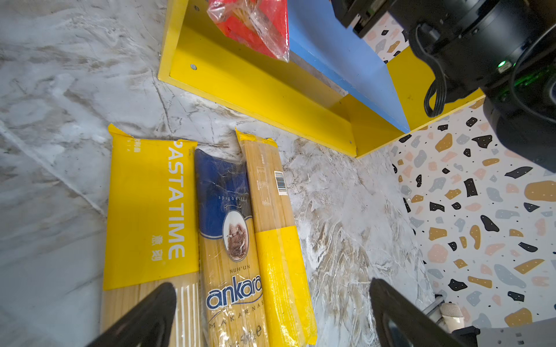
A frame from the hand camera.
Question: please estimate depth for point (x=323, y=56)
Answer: 27.5 cm.

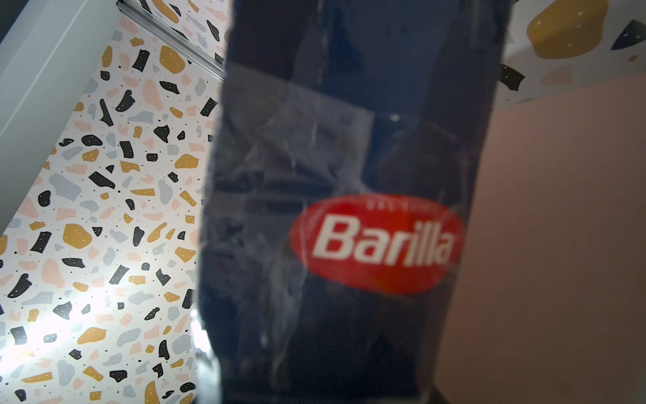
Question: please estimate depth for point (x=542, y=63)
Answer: 24.0 cm.

